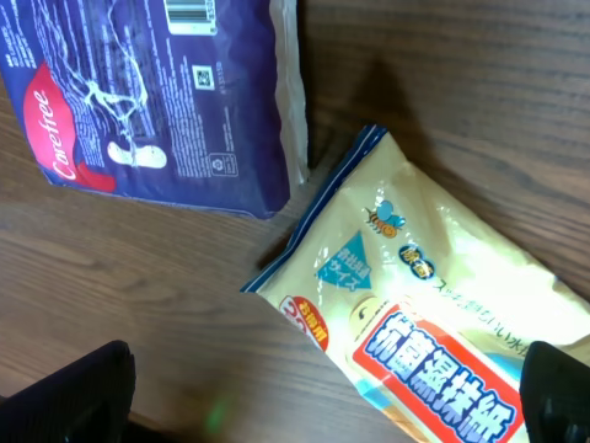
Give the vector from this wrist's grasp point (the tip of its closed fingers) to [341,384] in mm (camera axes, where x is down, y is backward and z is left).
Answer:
(84, -193, -29)

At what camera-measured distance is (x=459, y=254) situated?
0.19 metres

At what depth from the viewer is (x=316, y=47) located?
181mm

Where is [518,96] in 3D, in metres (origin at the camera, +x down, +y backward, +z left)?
(-0.053, -0.164, -0.096)

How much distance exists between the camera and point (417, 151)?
0.19 meters

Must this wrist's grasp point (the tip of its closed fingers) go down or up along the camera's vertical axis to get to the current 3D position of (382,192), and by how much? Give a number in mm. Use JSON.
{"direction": "up", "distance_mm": 47}

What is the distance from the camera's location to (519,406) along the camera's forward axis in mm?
188

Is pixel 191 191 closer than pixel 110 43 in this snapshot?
No

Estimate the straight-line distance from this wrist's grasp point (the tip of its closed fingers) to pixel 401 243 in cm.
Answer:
10.0

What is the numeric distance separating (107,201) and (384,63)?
19.7 centimetres

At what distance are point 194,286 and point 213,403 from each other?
0.425 feet

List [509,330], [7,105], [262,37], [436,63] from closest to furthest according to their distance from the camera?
[262,37], [436,63], [509,330], [7,105]

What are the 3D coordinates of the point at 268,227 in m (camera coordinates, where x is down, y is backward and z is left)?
(0.003, -0.240, 0.015)

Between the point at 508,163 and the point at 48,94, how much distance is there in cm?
20.1

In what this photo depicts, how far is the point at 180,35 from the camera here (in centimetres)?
13.8

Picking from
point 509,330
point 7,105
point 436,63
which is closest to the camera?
point 436,63

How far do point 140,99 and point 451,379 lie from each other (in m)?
0.19

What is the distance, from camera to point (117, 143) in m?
0.17

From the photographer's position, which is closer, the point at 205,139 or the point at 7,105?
the point at 205,139

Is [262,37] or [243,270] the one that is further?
[243,270]

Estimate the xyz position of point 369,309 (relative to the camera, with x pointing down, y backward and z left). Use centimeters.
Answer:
(4.4, -19.7, -3.7)

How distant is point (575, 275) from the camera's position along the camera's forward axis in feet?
0.63

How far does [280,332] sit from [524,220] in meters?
0.17

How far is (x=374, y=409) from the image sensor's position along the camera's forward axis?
289 mm

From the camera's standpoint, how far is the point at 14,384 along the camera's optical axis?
1.467 feet

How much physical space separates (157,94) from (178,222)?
0.12 metres

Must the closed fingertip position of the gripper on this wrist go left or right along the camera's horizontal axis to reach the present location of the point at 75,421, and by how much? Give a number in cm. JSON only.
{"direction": "left", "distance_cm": 4.6}
